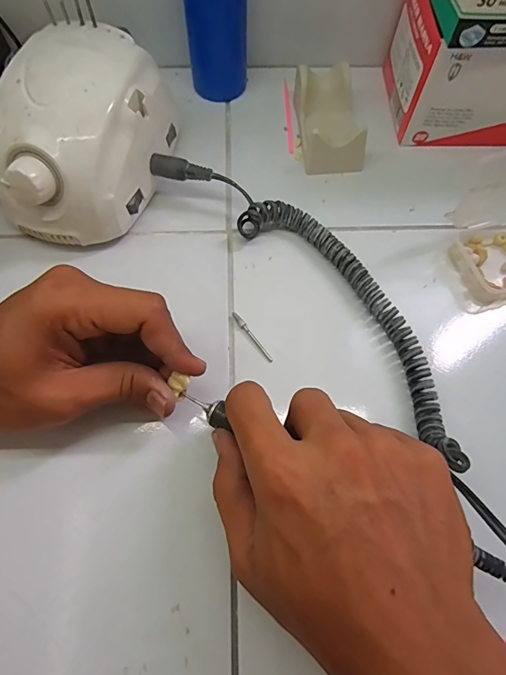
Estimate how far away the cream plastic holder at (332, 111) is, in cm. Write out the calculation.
Opposite edges: (321, 68), (339, 173)
True size: about 9.0 cm
Apparent size = sqrt((339 - 321)^2 + (173 - 68)^2) = 107 px
Focal length: about 410 px
Depth = focal length * true size / apparent size = 410 * 9.0 / 107 = 34.5 cm
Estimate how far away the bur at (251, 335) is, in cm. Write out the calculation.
Opposite edges: (232, 312), (272, 361)
True size: about 4.4 cm
Apparent size = sqrt((272 - 232)^2 + (361 - 312)^2) = 63 px
Depth = focal length * true size / apparent size = 410 * 4.4 / 63 = 28.6 cm
